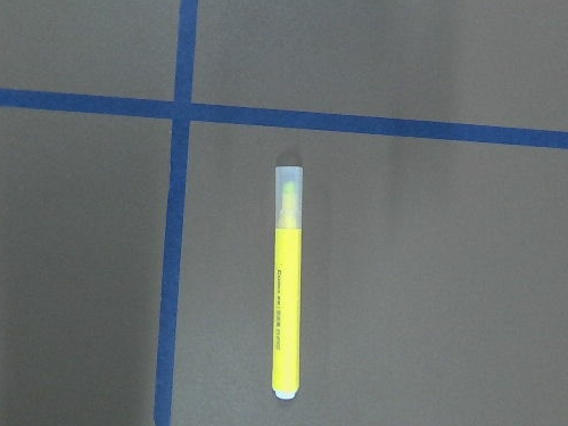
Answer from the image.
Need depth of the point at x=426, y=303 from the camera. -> Roughly 0.317 m.
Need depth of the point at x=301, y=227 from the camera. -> Roughly 0.309 m.
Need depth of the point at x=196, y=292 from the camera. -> Roughly 0.308 m.
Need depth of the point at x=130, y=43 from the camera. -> Roughly 0.302 m.
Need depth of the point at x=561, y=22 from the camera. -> Roughly 0.317 m.
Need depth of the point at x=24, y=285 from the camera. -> Roughly 0.301 m.
